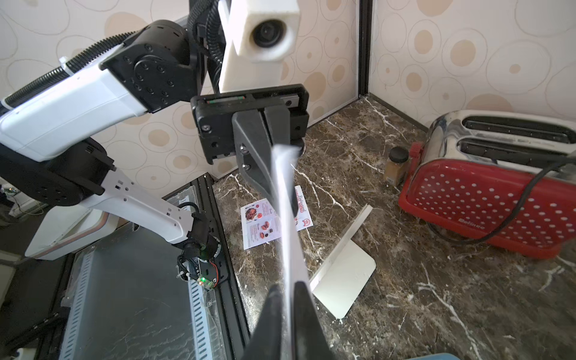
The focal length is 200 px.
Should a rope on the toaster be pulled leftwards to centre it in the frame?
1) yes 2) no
1

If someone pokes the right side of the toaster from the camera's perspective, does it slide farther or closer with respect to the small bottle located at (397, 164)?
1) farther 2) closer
2

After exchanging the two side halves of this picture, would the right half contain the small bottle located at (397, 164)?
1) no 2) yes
1

